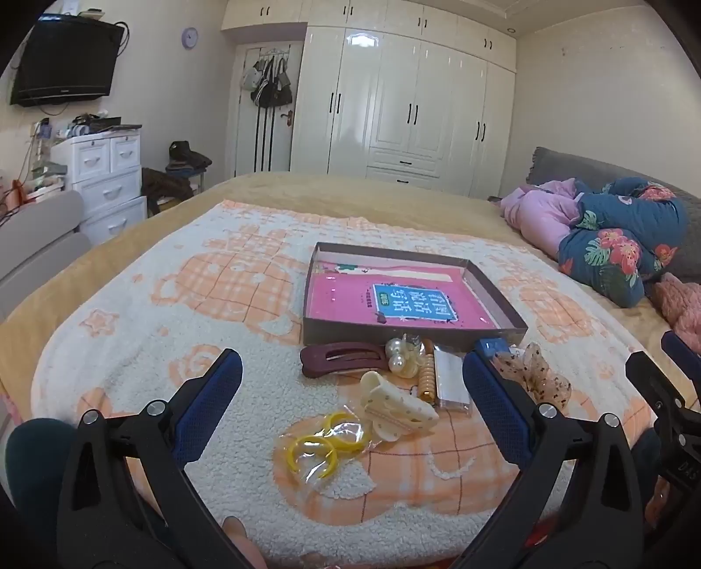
Query: Find the shallow brown box. Give the pixel, then the depth in cm.
Result: column 358, row 331, 29 cm
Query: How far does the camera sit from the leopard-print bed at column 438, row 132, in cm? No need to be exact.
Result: This photo doesn't show any leopard-print bed.
Query: What's farther from the viewpoint: the sheer dotted bow or the spot at column 486, row 282?
Result: As for the sheer dotted bow and the spot at column 486, row 282, the farther away is the spot at column 486, row 282.
Query: Locate the maroon clip with one point.
Result: column 340, row 359
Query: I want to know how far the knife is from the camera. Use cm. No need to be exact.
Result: I don't see a knife.
